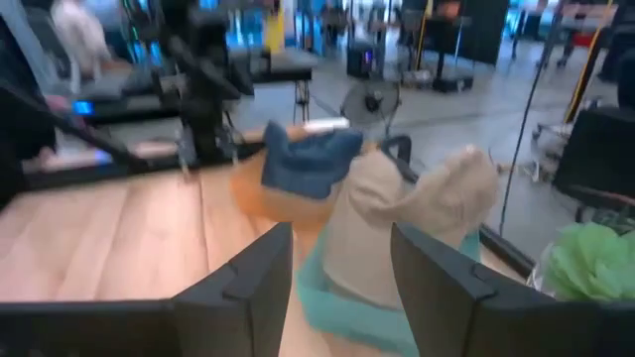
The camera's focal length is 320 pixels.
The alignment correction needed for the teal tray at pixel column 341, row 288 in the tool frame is 17 mm right and 176 mm down.
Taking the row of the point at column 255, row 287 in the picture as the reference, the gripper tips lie above it.
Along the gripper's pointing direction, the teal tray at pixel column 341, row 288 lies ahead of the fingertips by 188 mm.
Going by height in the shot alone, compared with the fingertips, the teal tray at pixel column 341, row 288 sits lower.
